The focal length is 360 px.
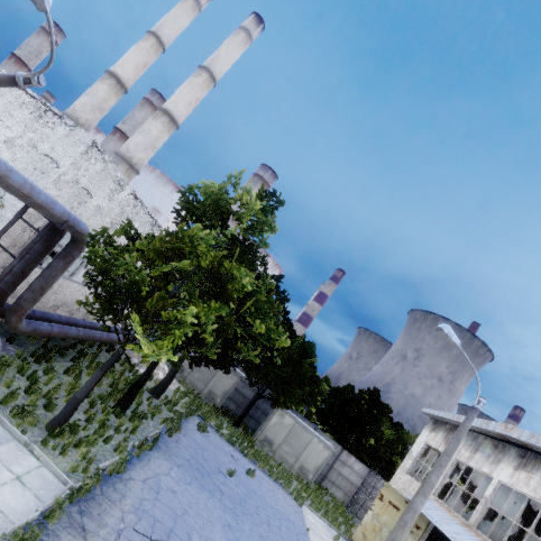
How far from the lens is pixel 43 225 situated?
13406mm

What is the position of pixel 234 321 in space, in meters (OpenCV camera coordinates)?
(-1.52, 2.13, 14.59)

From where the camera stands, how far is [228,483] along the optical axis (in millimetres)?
16419

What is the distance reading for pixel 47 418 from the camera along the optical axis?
10736 millimetres

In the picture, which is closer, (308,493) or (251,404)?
(308,493)

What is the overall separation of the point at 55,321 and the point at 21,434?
310 inches

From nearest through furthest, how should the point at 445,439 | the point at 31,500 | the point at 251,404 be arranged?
the point at 31,500 < the point at 445,439 < the point at 251,404

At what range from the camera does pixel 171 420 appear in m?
18.2

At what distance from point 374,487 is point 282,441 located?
9.88 meters

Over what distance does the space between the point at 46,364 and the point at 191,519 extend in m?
8.22

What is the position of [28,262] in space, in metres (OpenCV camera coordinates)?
(-8.51, -0.26, 12.31)

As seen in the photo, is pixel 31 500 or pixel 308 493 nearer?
pixel 31 500

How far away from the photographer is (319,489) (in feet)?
91.6

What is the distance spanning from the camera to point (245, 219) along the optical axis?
12.0 metres

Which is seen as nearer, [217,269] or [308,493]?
[217,269]

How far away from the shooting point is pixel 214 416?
80.7 ft

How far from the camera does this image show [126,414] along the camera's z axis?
15152 millimetres

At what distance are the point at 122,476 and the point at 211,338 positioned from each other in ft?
16.4

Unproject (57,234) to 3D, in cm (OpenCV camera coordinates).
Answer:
(-764, -127, 1263)

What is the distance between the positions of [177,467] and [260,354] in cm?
579

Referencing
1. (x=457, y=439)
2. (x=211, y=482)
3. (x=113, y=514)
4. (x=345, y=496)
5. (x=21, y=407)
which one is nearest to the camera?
(x=113, y=514)

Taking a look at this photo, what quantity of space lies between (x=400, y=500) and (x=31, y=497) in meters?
20.6

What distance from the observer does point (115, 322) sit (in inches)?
427
